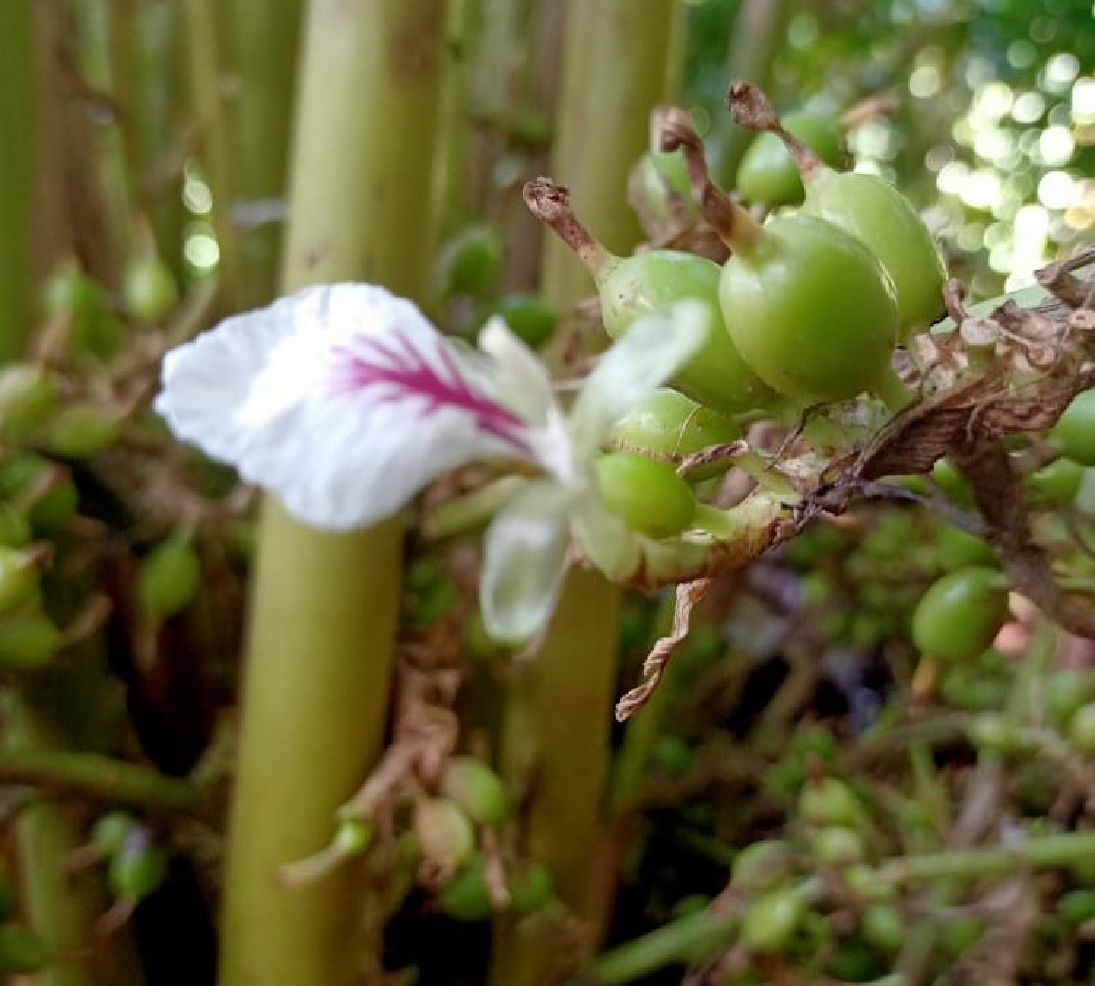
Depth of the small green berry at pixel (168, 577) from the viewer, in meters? ~0.266 m.
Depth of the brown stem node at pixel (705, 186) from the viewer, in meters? ~0.122 m.
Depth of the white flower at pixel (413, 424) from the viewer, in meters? ~0.125 m.
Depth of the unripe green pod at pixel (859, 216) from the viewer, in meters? ~0.140 m.
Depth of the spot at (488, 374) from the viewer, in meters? ~0.129 m.
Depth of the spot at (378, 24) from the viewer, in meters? ~0.233 m.
